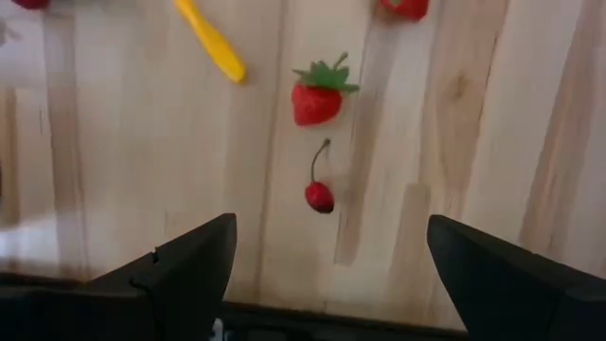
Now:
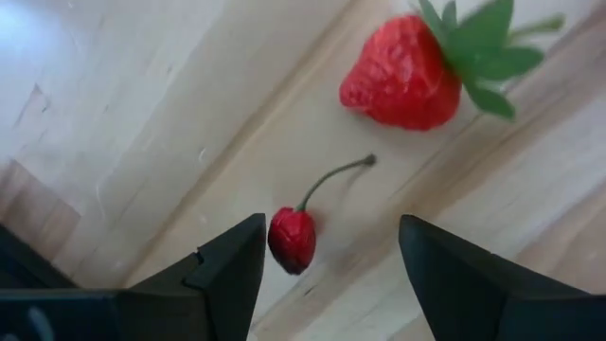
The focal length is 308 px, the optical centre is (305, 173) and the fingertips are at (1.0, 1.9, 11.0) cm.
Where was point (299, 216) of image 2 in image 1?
[314, 182]
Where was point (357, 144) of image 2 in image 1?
[316, 138]
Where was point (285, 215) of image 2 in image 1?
[307, 189]
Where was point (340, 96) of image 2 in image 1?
[295, 124]
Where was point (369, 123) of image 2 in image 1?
[315, 127]
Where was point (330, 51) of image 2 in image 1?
[281, 109]
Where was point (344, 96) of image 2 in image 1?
[296, 123]
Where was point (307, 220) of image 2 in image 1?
[319, 185]
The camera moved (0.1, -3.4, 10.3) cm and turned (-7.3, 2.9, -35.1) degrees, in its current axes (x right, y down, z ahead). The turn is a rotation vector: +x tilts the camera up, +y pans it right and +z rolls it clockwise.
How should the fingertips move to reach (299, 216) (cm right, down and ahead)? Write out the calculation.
In image 1: (314, 182)
Lens distortion: small
Without the rotation = (314, 182) rotated by (7.3, -2.9, 35.1) degrees = (304, 144)
Shift in y = 144 - 216 = -72 px
Pixels from centre = 144 - 173 = -29 px
Depth = (focal length · move down - pixels from centre · move ahead) / shift = (308 · (-3.4) - (-29) · 10.3) / (-72) = (-1047.2 - (-298.7)) / (-72) = -748.5 / (-72) = 10.4 cm
Right of the camera = (x - centre x) · depth / focal length = (299 - 305) · 10.4 / 308 = -0.2 cm
Down from the camera = (y - centre y) · depth / focal length = (216 - 173) · 10.4 / 308 = 1.5 cm
From the fingertips = (right, down, depth) - fingertips = (-0.2, 1.5, 10.4) - (1.0, 1.9, 11.0) = (-1.2, -0.4, -0.6) cm
Would the fingertips close on that exact spot? yes
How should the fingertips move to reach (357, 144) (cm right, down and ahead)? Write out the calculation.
In image 1: (316, 138)
Lens distortion: small
Without the rotation = (316, 138) rotated by (7.3, -2.9, 35.1) degrees = (332, 108)
Shift in y = 108 - 144 = -36 px
Pixels from centre = 108 - 173 = -65 px
Depth = (focal length · move down - pixels from centre · move ahead) / shift = (308 · (-3.4) - (-65) · 10.3) / (-36) = (-1047.2 - (-669.5)) / (-36) = -377.7 / (-36) = 10.5 cm
Right of the camera = (x - centre x) · depth / focal length = (357 - 305) · 10.5 / 308 = 1.8 cm
Down from the camera = (y - centre y) · depth / focal length = (144 - 173) · 10.5 / 308 = -1.0 cm
From the fingertips = (right, down, depth) - fingertips = (1.8, -1.0, 10.5) - (1.0, 1.9, 11.0) = (0.8, -2.9, -0.5) cm
Would the fingertips close on that exact spot? no
